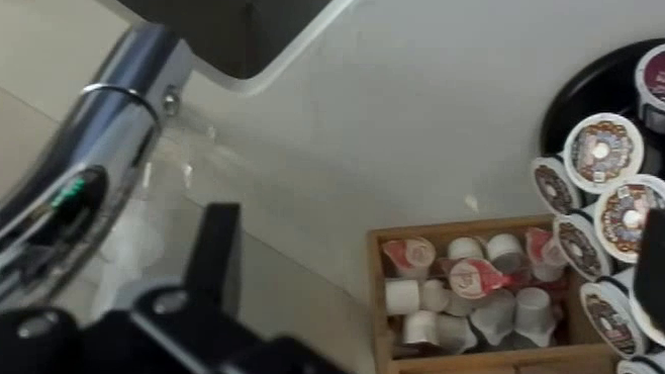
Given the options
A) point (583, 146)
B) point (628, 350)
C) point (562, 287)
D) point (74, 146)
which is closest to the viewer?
point (74, 146)

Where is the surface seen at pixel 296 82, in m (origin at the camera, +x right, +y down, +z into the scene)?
(-0.026, -0.074, 0.520)

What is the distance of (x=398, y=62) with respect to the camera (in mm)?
515

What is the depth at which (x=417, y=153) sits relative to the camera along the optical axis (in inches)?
22.54

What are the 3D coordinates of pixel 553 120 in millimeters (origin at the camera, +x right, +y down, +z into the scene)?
(159, -48, 542)

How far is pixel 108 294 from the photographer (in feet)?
1.449

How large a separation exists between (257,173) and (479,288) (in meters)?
0.196

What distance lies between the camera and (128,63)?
0.760ft

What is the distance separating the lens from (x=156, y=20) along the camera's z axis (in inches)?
20.51

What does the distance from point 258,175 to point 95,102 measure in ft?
1.183

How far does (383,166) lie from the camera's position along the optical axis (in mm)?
578

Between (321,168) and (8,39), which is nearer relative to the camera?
(8,39)

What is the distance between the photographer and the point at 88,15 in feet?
1.561

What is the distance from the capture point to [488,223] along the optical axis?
627 mm

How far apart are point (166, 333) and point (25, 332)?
19mm

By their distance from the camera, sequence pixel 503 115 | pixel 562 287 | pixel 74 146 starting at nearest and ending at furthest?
1. pixel 74 146
2. pixel 503 115
3. pixel 562 287

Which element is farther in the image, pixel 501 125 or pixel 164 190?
pixel 501 125

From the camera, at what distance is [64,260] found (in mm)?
182

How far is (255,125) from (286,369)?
458 mm

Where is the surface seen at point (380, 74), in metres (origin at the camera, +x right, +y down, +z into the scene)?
(0.033, -0.079, 0.520)

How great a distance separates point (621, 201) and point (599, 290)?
0.171 ft

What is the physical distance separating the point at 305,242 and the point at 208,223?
1.594 ft

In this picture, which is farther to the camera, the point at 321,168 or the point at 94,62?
the point at 321,168
